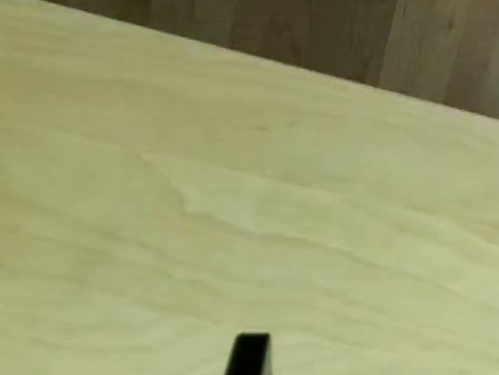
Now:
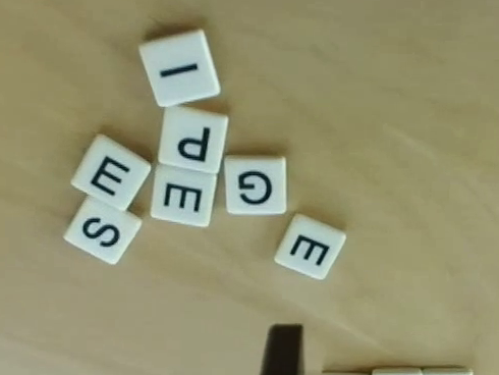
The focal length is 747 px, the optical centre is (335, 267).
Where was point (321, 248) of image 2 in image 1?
out of view
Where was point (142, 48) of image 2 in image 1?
out of view
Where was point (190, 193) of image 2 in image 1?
out of view
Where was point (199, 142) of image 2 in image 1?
out of view
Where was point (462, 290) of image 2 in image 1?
out of view
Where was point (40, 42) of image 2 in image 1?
out of view
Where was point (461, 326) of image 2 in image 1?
out of view
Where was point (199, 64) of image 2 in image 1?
out of view
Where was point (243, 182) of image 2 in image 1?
out of view
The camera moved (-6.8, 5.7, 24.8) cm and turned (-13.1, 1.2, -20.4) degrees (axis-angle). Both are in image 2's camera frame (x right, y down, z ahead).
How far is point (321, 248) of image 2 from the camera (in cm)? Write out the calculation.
Same point in image 1: out of view, so can't triangulate
Depth by eye ≈ 24.6 cm
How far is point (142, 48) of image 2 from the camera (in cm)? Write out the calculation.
Same point in image 1: out of view, so can't triangulate
Depth by eye ≈ 20.9 cm
